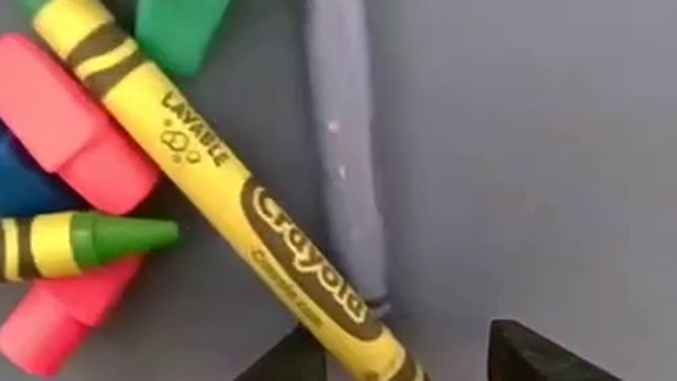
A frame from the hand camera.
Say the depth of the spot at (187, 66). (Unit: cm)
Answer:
Depth: 8.6 cm.
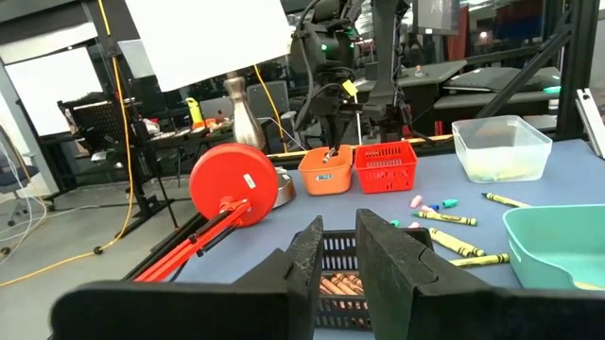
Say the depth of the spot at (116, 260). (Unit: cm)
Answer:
Depth: 214.6 cm.
